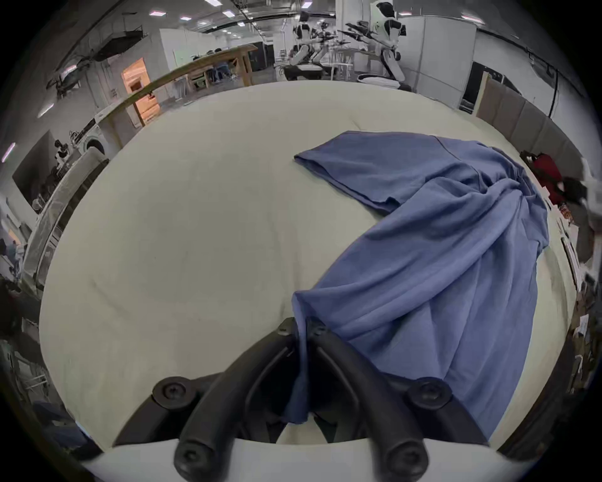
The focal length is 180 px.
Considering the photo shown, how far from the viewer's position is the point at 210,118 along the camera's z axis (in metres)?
0.360

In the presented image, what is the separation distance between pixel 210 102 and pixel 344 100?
53.0 centimetres

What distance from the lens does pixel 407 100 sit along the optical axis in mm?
432

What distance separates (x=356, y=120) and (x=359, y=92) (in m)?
0.314

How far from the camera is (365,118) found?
28.6 cm

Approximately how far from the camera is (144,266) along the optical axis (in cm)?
13.9

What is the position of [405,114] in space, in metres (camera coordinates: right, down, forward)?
(0.264, -0.322, 0.326)

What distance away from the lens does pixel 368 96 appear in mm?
404

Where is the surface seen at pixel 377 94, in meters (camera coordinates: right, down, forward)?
(0.264, -0.506, 0.438)

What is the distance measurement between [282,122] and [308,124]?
0.175 feet

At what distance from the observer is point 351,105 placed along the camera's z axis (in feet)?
1.111

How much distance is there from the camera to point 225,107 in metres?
0.407

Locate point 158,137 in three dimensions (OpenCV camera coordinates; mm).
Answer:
(-432, -314, 365)

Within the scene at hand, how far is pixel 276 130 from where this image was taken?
10.18 inches

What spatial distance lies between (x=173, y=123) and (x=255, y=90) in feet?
1.095

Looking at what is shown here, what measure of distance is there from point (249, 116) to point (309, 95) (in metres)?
0.214

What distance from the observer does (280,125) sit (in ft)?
0.884
